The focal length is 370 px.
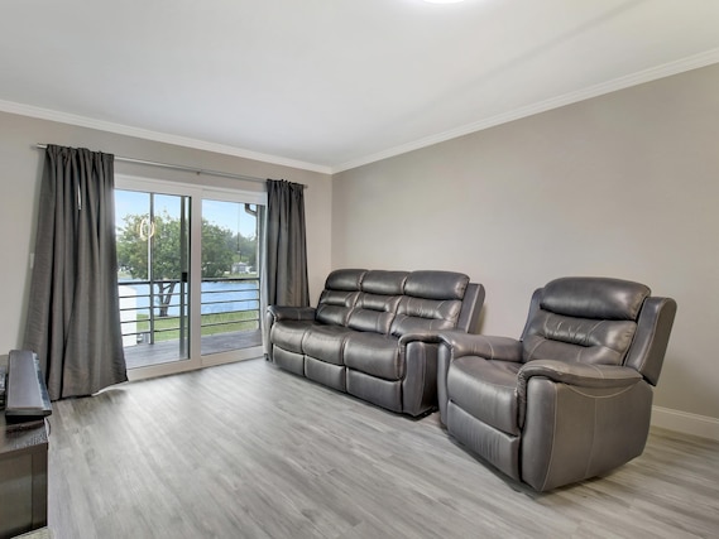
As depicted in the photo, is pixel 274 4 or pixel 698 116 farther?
pixel 698 116

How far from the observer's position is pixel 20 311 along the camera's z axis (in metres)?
2.92

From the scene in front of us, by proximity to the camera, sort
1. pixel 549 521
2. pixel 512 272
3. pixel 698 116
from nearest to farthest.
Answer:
pixel 549 521, pixel 698 116, pixel 512 272

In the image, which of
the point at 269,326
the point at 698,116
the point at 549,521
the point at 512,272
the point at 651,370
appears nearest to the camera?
the point at 549,521

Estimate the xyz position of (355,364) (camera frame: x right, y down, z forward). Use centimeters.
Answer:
(-4, 80, 311)

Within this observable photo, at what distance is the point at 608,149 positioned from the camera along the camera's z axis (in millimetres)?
2835

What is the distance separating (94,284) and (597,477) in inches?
155

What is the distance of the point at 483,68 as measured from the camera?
2.51m

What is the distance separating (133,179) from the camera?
3488 mm

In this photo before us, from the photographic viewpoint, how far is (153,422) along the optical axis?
8.57 ft

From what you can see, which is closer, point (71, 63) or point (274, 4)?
point (274, 4)

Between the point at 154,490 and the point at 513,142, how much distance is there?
11.9 ft

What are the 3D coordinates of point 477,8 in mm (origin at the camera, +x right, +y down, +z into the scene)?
(594, -1332, 1897)

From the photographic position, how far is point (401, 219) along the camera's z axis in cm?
428

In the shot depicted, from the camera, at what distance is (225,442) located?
235 centimetres

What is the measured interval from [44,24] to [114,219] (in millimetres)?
1707

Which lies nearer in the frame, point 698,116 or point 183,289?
point 698,116

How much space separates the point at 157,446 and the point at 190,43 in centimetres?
250

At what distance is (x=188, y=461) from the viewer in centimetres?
212

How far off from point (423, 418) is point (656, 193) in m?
2.31

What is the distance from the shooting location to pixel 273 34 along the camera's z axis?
2.09 m

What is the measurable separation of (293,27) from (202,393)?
2921mm

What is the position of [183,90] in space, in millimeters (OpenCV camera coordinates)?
(-1331, -1356, 2708)
